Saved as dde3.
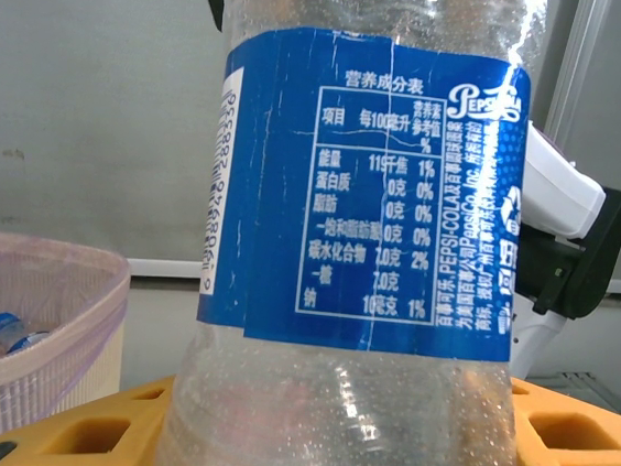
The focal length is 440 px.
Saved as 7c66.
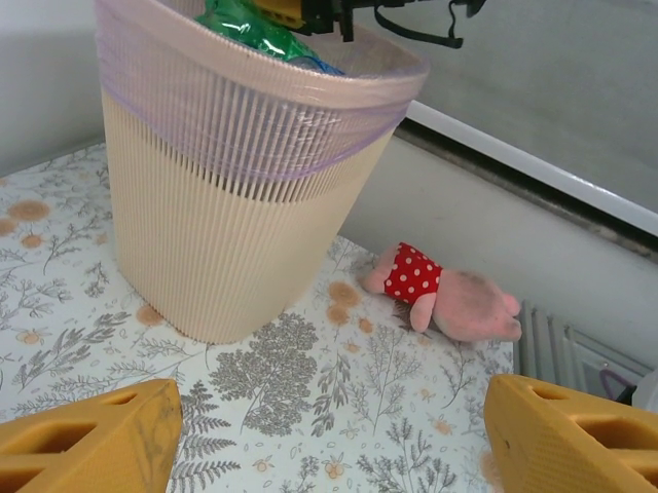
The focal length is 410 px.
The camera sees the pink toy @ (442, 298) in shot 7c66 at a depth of 21 in.
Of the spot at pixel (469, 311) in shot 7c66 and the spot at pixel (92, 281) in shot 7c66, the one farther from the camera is the spot at pixel (469, 311) in shot 7c66.
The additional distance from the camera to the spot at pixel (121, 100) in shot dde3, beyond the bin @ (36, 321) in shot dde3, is 5 in.
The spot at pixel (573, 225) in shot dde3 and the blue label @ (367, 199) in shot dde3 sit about 15 in from each other.
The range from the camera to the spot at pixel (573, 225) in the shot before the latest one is 15 in.
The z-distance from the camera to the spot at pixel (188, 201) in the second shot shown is 12 in.
